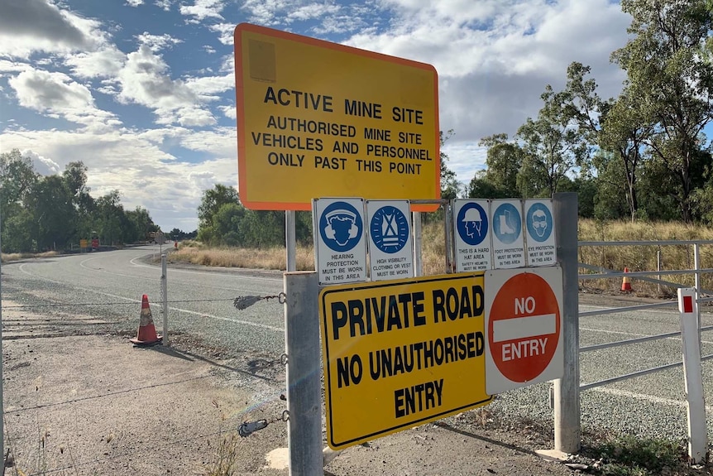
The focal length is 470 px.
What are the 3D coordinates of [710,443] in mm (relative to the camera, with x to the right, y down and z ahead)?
(2649, 1533, 3502)

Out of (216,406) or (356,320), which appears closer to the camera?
(356,320)

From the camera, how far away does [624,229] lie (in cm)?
1662

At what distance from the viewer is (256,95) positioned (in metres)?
2.86

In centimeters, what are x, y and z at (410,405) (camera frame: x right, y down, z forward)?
(32, 100, 280)

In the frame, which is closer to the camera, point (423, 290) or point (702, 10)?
point (423, 290)

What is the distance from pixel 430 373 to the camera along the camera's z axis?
2891 millimetres

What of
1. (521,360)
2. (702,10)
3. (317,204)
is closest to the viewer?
(317,204)

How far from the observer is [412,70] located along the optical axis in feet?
12.0

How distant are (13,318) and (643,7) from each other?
85.8 ft

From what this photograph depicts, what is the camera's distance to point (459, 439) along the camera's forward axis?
141 inches

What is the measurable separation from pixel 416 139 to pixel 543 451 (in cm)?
248

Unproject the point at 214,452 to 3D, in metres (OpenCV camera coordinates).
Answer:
(-1.04, 1.58, 3.45)

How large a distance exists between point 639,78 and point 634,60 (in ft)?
3.26

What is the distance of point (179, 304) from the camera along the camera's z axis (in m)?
11.5

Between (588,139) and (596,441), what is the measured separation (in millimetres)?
32292

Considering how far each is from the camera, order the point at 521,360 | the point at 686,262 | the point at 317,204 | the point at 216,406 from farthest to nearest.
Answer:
the point at 686,262 > the point at 216,406 > the point at 521,360 > the point at 317,204

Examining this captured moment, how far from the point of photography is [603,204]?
41062 millimetres

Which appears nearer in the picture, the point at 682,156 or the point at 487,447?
the point at 487,447

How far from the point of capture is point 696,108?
66.7ft

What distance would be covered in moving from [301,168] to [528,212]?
163 centimetres

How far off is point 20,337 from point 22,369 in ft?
8.52

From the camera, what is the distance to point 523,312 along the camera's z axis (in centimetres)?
326
